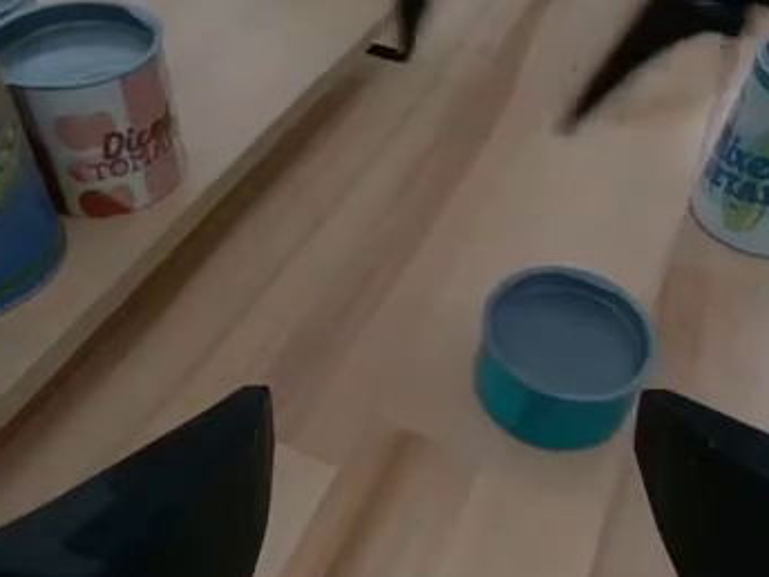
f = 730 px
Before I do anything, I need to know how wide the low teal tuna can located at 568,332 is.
63mm

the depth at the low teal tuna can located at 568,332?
287mm

